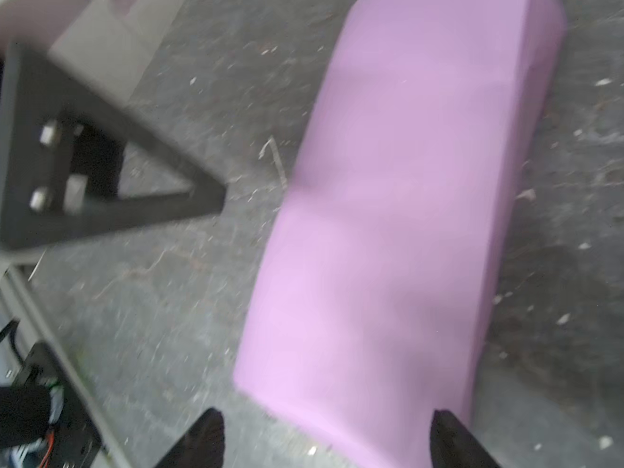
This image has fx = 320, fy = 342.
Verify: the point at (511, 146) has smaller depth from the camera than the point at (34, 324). yes
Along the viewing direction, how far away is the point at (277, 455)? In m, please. Looks like 0.25 m.
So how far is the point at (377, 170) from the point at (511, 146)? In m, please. I get 0.07 m.
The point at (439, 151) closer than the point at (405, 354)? no
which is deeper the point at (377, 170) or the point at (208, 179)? The point at (377, 170).
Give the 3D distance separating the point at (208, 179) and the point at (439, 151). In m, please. About 0.12 m, straight-line.
